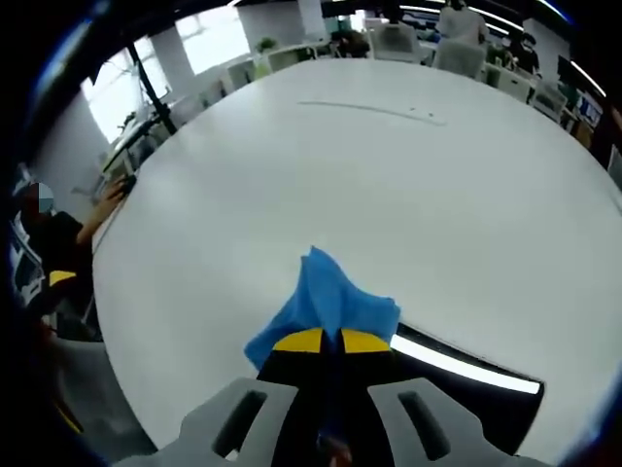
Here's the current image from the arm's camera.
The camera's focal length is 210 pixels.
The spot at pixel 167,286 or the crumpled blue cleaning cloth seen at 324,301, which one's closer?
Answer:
The crumpled blue cleaning cloth seen at 324,301
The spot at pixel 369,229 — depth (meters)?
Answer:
Around 0.173 meters
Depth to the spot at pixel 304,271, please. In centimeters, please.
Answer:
Around 13.1 centimeters
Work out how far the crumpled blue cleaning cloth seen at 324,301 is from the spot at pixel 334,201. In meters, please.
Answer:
Around 0.106 meters
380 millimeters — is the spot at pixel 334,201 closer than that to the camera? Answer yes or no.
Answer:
Yes
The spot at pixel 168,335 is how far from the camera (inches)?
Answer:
Around 5.7 inches
